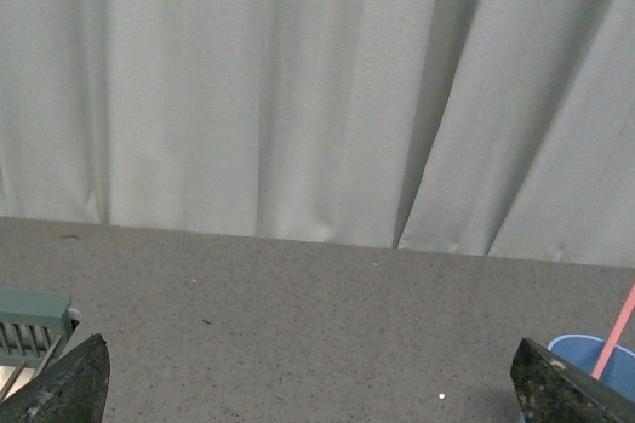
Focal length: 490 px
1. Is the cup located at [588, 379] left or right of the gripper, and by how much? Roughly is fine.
About 0.05m right.
